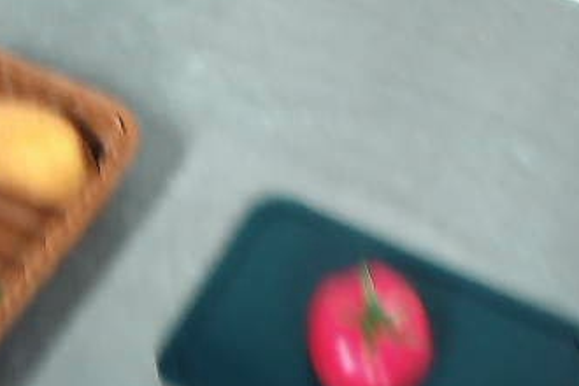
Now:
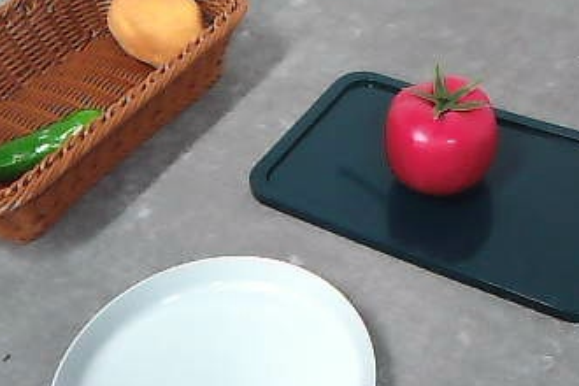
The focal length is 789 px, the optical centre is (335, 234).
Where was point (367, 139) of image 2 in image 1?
[287, 301]
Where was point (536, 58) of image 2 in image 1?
[468, 176]
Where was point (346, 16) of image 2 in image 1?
[254, 96]
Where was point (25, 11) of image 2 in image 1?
out of view
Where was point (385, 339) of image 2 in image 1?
out of view
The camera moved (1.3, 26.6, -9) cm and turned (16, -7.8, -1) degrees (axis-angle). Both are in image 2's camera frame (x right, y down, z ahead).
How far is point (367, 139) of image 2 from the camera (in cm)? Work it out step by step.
In image 1: (287, 301)
Lens distortion: small
Corrected for the turn = (287, 301) rotated by (-16, 7.8, 1) degrees = (392, 535)
Disparity in y = 535 - 139 = 396 px
Pixels from centre = 535 - 234 = 301 px
Depth = (focal length * move down - pixels from centre * move ahead) / disparity = (789 * 26.6 - 301 * (-9)) / 396 = (20987.4 - (-2709)) / 396 = 23696.4 / 396 = 59.8 cm
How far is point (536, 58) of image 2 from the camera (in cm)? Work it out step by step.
In image 1: (468, 176)
Lens distortion: small
Corrected for the turn = (468, 176) rotated by (-16, 7.8, 1) degrees = (585, 404)
Disparity in y = 404 - 58 = 346 px
Pixels from centre = 404 - 234 = 170 px
Depth = (focal length * move down - pixels from centre * move ahead) / disparity = (789 * 26.6 - 170 * (-9)) / 346 = (20987.4 - (-1530)) / 346 = 22517.4 / 346 = 65.1 cm
